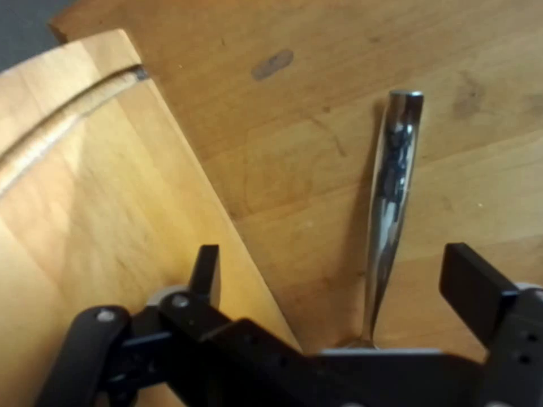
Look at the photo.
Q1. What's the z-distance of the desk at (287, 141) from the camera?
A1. roughly 19.7 cm

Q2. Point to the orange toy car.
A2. I can't tell, because I don't see any orange toy car.

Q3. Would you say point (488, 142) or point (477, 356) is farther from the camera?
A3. point (477, 356)

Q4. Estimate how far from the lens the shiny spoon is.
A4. roughly 19.2 cm

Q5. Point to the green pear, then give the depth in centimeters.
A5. I can't spot any green pear.

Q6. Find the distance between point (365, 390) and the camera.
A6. roughly 7.6 cm

